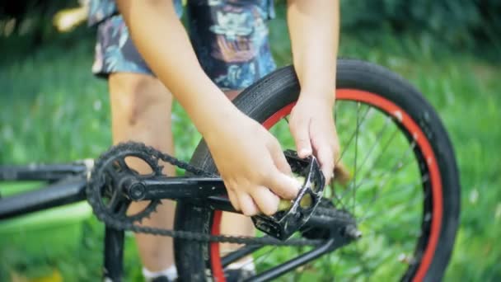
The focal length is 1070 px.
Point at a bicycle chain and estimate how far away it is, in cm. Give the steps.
Position in the image: (177, 233)
Opposite edges: (88, 176), (323, 241)
Size in pixels = √((323 − 88)² + (241 − 176)²) = 244 px
Actual size ≈ 36.0 cm
Depth = focal length × actual size / size in pixels = 1070 × 36.0 / 244 = 157.9 cm
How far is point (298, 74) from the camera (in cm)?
164.8
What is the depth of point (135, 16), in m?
1.50
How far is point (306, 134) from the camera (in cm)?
156.0
